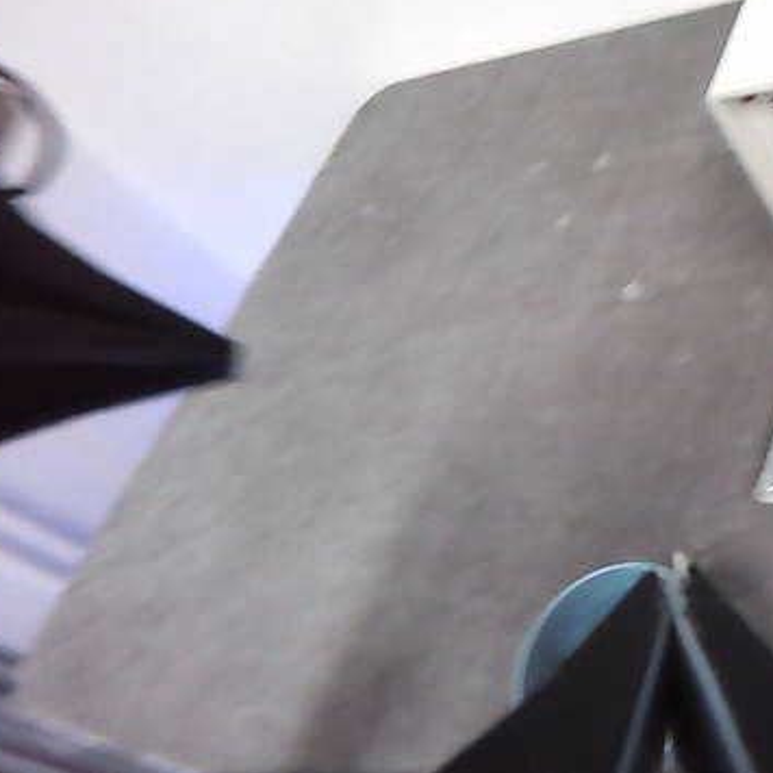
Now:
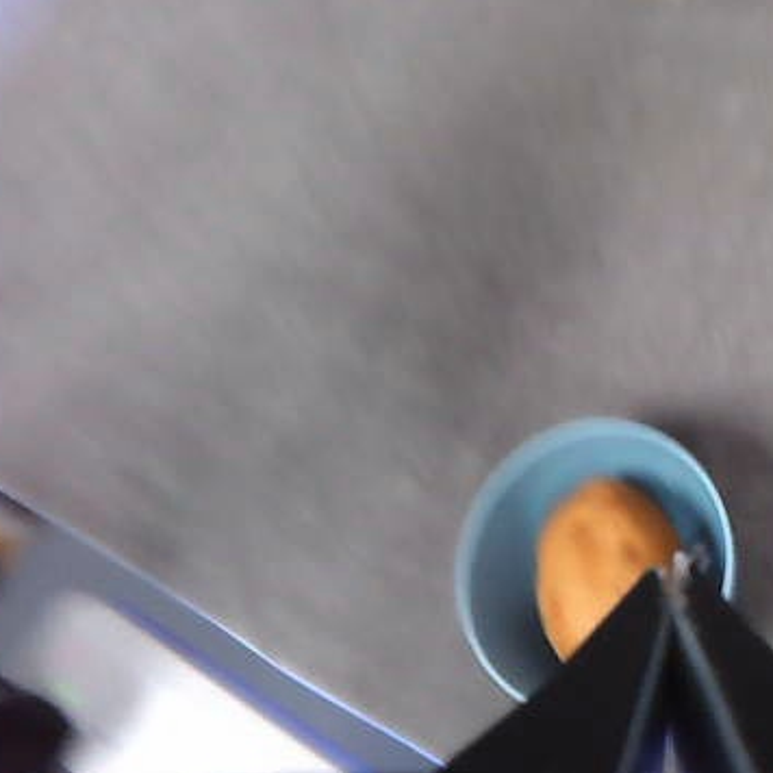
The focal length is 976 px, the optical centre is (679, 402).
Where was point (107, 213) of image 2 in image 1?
[241, 541]
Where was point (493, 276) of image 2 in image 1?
[527, 512]
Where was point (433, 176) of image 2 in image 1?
[479, 456]
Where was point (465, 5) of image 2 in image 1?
[493, 342]
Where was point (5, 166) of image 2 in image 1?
[162, 527]
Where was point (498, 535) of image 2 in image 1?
[541, 674]
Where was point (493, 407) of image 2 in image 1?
[535, 603]
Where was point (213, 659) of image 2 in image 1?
out of view
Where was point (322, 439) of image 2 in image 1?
[408, 661]
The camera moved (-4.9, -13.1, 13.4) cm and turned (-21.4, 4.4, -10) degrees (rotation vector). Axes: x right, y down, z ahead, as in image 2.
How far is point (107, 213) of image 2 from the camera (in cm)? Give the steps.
Same point in image 1: (241, 541)
Lens distortion: small
Corrected for the turn = (241, 541) rotated by (21.4, -4.4, 10) degrees = (145, 79)
Parallax in y = 79 - 213 = -134 px
Pixels from centre = 79 - 402 = -323 px
Depth = (focal length · move down - pixels from centre · move ahead) / parallax = (976 · (-13.1) - (-323) · 13.4) / (-134) = (-12785.6 - (-4328.2)) / (-134) = -8457.4 / (-134) = 63.1 cm
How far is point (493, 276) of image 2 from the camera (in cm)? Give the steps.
Same point in image 1: (527, 512)
Lens distortion: small
Corrected for the turn = (527, 512) rotated by (21.4, -4.4, 10) degrees = (457, 104)
Parallax in y = 104 - 276 = -172 px
Pixels from centre = 104 - 402 = -298 px
Depth = (focal length · move down - pixels from centre · move ahead) / parallax = (976 · (-13.1) - (-298) · 13.4) / (-172) = (-12785.6 - (-3993.2)) / (-172) = -8792.4 / (-172) = 51.1 cm
